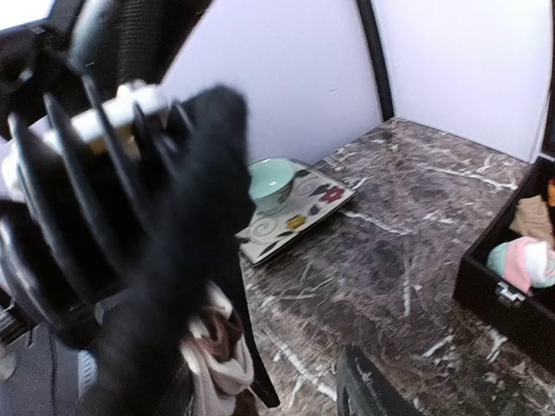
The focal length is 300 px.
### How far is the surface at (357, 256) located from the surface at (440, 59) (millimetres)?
Roughly 443 mm

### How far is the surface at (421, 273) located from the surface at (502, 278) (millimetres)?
Roughly 128 mm

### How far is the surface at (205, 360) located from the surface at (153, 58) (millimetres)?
Roughly 125 mm

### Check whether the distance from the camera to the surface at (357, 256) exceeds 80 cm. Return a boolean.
False

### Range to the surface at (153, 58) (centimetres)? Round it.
Roughly 11 cm

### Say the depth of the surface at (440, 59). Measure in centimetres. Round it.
Roughly 49 cm

